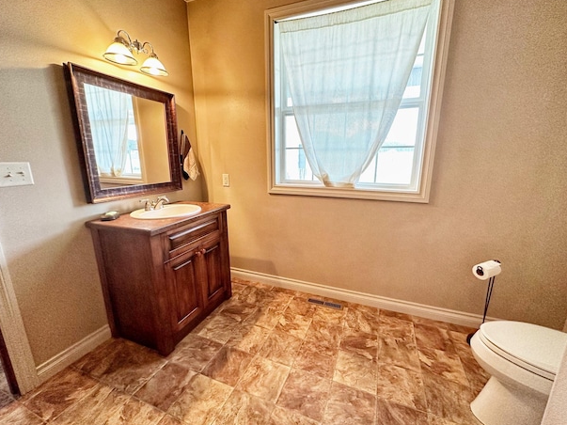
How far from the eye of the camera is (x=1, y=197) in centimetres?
115

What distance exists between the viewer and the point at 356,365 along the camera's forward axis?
146 cm

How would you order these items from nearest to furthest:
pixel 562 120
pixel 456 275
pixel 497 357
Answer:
pixel 497 357, pixel 562 120, pixel 456 275

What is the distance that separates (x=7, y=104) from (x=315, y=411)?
6.91 feet

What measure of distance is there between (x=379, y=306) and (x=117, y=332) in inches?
79.0

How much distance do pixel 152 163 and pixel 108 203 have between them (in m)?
0.46

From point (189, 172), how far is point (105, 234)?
871 millimetres

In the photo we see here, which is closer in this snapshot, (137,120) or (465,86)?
(465,86)

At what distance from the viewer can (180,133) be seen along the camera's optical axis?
209cm

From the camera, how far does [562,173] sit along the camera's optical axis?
139 centimetres

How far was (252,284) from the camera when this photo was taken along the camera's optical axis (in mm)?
2397

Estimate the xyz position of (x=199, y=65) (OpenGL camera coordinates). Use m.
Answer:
(-0.75, 1.31, -2.12)

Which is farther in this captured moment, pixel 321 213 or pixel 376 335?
pixel 321 213

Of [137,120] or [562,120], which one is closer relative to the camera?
[562,120]

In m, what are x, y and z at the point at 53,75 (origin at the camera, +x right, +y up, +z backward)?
(-1.24, 0.74, -1.29)

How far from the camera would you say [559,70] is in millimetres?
1298

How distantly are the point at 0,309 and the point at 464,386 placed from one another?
2442 mm

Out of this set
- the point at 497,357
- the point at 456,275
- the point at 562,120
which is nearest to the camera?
the point at 497,357

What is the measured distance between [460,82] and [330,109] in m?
0.82

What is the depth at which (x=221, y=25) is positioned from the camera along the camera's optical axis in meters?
1.97

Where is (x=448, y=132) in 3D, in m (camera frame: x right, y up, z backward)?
(1.09, 0.53, -1.56)

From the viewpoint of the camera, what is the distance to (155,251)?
1.35 meters

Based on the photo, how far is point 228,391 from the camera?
1299 millimetres
